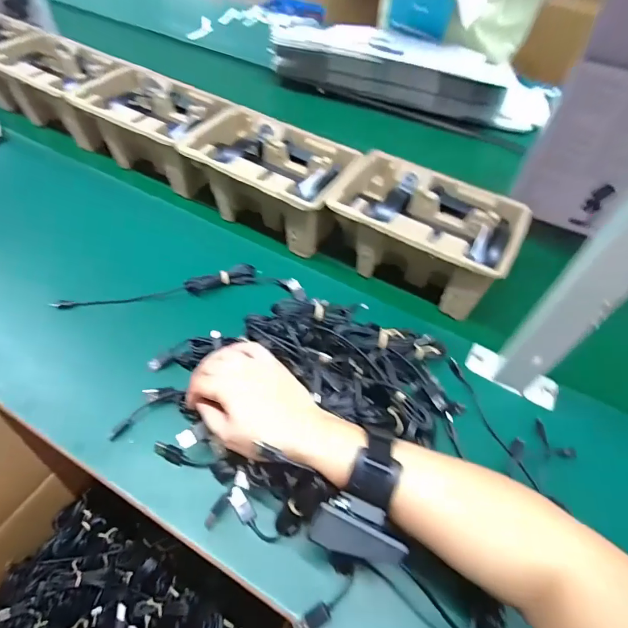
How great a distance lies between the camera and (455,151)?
1.088 meters

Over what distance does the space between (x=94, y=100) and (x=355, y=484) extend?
0.666 m

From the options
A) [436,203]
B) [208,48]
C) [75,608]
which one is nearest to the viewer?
[436,203]

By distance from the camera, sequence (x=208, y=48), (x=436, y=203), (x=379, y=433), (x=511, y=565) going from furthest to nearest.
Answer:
(x=208, y=48)
(x=436, y=203)
(x=379, y=433)
(x=511, y=565)

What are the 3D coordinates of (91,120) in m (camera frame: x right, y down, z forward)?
(-0.353, -0.308, 0.642)

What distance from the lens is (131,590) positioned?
62.2cm

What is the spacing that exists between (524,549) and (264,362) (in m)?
0.241

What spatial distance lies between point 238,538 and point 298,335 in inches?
7.72

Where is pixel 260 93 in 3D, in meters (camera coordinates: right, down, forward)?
(-0.158, -0.655, 1.198)

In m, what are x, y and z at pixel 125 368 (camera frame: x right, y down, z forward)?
(-0.311, 0.090, 0.666)

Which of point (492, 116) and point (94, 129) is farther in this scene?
point (492, 116)

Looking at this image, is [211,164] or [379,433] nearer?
[379,433]

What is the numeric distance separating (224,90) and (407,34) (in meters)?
0.531

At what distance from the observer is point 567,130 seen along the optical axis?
0.584m

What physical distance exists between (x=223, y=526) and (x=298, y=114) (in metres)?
1.173

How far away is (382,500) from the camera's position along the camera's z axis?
0.294 m

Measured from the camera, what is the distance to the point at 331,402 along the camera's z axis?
0.377m

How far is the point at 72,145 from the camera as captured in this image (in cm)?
72.8

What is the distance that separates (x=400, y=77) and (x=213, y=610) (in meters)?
1.046

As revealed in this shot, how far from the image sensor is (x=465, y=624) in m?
0.329

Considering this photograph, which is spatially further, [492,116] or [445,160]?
[445,160]

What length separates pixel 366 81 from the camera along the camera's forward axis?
88.6cm

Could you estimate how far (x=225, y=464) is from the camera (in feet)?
1.278
